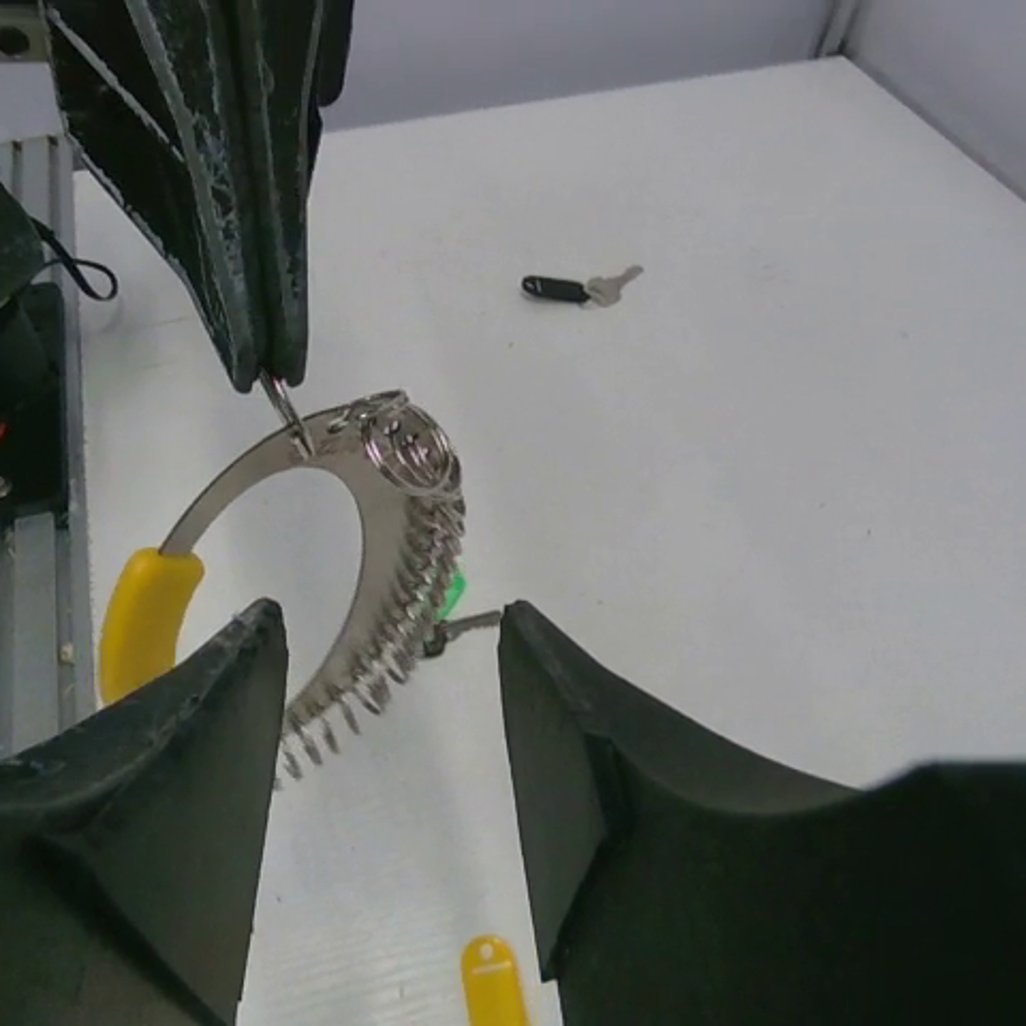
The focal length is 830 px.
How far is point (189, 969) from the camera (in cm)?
7.9
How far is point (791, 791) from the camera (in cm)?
6.2
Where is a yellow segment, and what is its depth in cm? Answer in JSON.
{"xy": [152, 593], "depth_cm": 16.9}
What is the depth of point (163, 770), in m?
0.076
